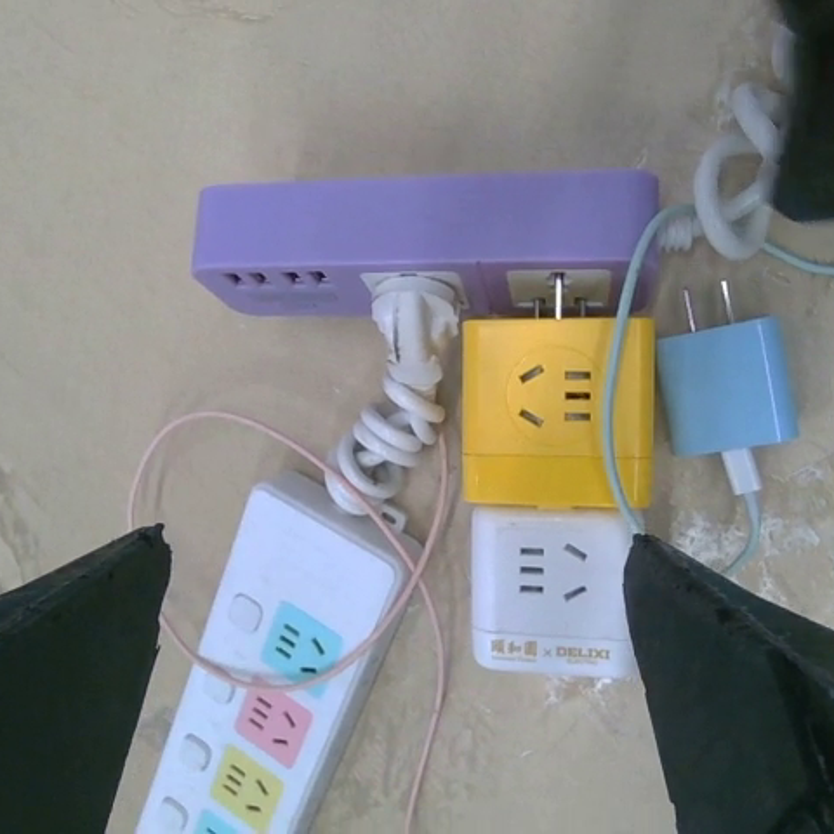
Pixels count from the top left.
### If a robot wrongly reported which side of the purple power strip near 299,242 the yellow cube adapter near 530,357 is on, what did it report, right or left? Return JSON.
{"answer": "left"}

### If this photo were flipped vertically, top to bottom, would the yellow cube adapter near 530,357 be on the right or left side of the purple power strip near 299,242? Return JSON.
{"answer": "right"}

